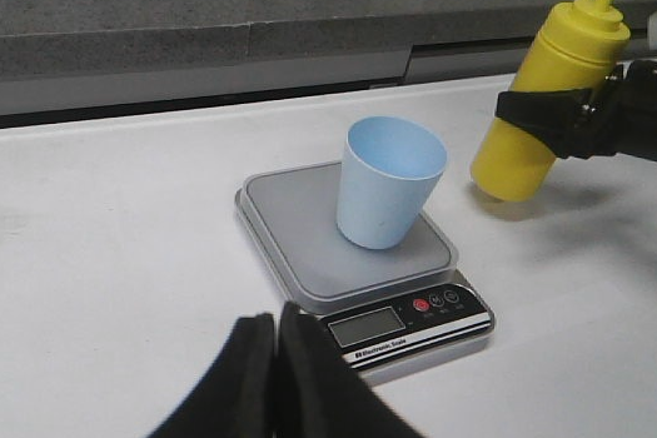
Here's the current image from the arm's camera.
Q1. Which horizontal direction must the bottle itself travel to be centred in the picture? Format: JSON
A1. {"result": "left"}

Q2. Toward which side of the frame must the bottle be moved to get to the cup? Say left or right. Format: JSON
A2. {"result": "left"}

Q3. In this image, would the bottle be right or left of the scale at <401, 310>? Format: JSON
A3. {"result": "right"}

Q4. On screen, must the cup move down or up to reach the scale at <401, 310>? Format: JSON
A4. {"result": "down"}

Q5. Taking the scale at <401, 310> as the starting point, is the bottle up or down in the frame? Format: JSON
A5. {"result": "up"}

Q6. Is the gripper opening of 2.8 cm wide enough to fit around the cup? Format: JSON
A6. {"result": false}

